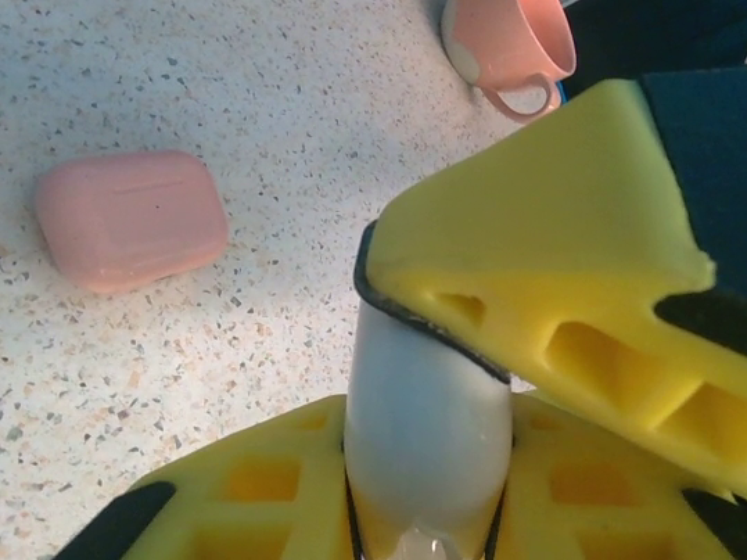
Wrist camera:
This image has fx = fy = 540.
1. Which half of the photo should I crop off to remove the salmon-pink charging case at pixel <128, 219>, right or left?
left
2. The pink cup would linger in the frame longest under a pan in which direction, right or left?
right
3. Would a gripper nudging the pink cup straight to the image's closest side edge push it right or left?
right
